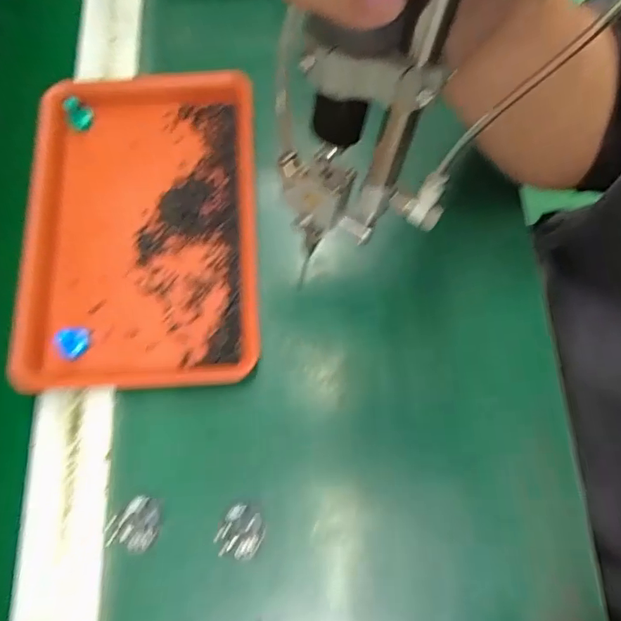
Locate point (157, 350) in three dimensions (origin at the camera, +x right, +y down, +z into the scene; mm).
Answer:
(-104, 27, 326)

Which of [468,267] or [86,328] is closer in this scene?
[86,328]

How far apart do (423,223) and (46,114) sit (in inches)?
12.18

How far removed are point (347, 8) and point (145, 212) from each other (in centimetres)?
25.0

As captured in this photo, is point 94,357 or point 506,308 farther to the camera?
point 506,308

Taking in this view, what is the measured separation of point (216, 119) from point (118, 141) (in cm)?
7.9

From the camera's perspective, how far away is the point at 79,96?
1.214ft

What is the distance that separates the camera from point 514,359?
372 millimetres

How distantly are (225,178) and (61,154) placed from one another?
0.127 m

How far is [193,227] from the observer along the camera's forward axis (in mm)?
352

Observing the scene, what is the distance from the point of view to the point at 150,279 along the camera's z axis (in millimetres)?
341

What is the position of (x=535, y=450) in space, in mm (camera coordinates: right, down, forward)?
(159, 99, 345)

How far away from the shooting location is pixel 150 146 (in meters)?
0.376

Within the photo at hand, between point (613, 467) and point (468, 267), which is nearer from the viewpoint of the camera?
point (613, 467)

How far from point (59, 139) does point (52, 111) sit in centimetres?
2.1

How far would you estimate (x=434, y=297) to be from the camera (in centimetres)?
38.5

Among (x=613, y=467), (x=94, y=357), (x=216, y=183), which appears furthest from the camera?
(x=216, y=183)

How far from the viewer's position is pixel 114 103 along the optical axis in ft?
1.232

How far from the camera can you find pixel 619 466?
0.910 feet

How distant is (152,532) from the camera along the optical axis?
28.8 centimetres

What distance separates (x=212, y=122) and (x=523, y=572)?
0.380 meters

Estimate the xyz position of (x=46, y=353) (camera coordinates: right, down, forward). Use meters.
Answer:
(-0.179, 0.029, 0.323)

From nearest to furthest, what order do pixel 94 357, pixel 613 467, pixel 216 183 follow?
pixel 613 467, pixel 94 357, pixel 216 183
